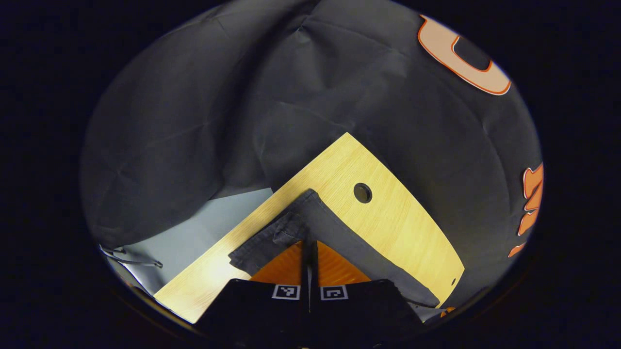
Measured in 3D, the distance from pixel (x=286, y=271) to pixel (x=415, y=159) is 472 mm.
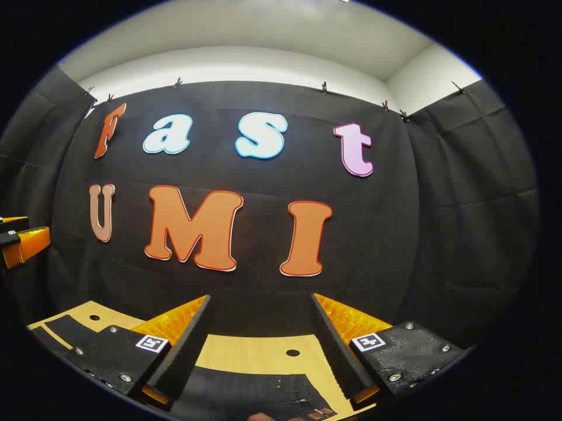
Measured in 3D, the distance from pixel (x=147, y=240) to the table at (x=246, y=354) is 616 mm.
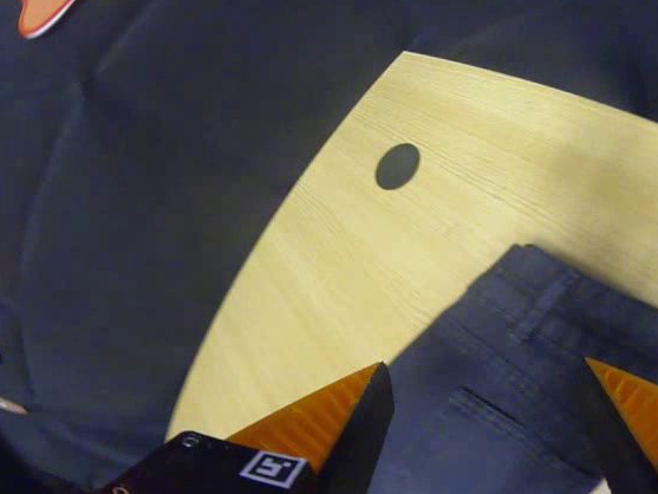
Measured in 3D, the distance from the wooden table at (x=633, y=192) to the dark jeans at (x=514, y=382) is 173 mm.
